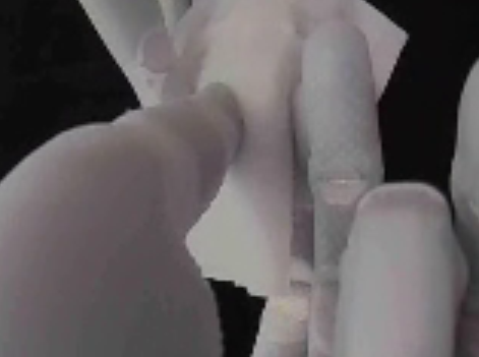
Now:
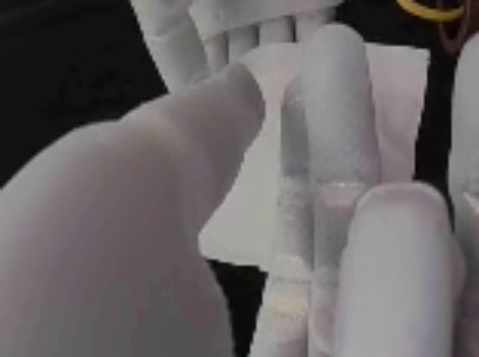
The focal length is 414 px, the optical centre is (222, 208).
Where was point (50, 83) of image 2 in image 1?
[14, 36]
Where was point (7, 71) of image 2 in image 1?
out of view
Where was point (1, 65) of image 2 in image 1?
out of view
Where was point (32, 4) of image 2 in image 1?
out of view
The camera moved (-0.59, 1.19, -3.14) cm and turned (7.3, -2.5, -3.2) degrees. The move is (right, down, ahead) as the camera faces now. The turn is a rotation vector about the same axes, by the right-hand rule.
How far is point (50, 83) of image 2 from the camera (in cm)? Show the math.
Same point in image 1: (14, 36)
Lens distortion: too large to triangulate
Depth by eye ≈ 94.9 cm
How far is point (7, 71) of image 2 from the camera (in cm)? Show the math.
Same point in image 1: out of view, so can't triangulate
Depth by eye ≈ 100.4 cm
